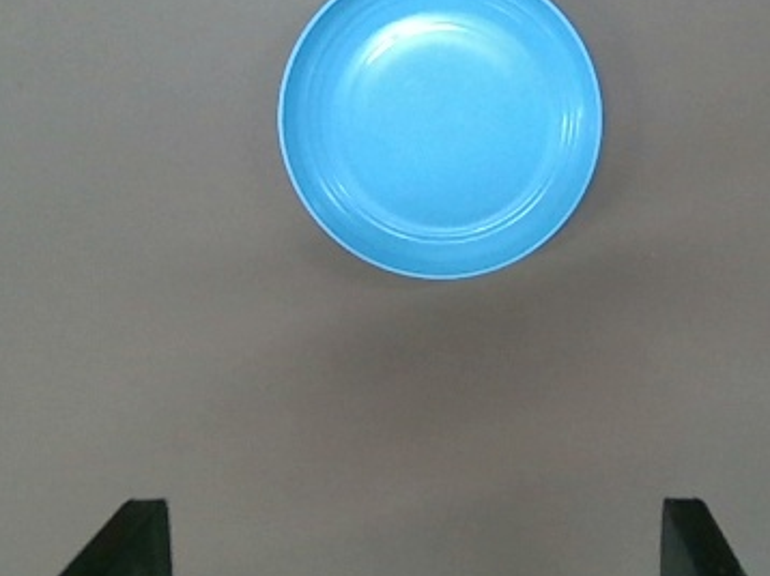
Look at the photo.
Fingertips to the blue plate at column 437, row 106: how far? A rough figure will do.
0.38m

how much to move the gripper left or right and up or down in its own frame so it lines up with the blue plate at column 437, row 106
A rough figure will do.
left: 0.01m, then up: 0.09m

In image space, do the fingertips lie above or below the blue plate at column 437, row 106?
below

